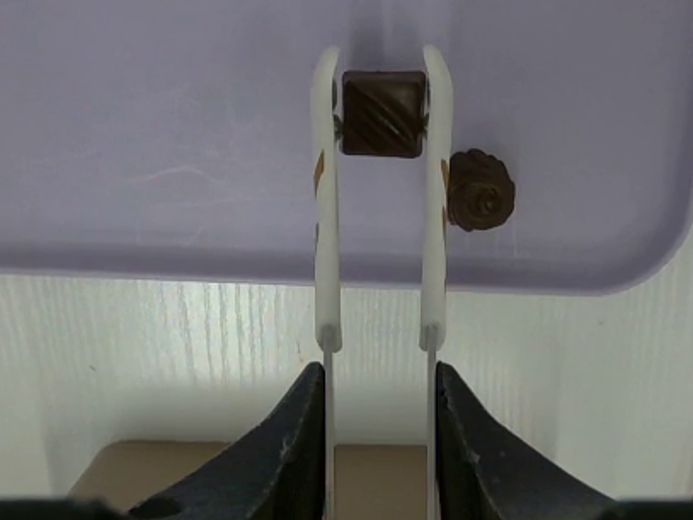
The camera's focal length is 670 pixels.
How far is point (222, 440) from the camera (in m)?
0.281
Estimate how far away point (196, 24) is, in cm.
22.6
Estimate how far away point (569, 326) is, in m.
0.265
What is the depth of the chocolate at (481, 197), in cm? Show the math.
Real size ≈ 2.8 cm
Edges: (481, 150), (481, 229)
Apparent size = 229 - 150 = 79 px
Depth = focal length * real size / apparent size = 670 * 2.8 / 79 = 23.7 cm
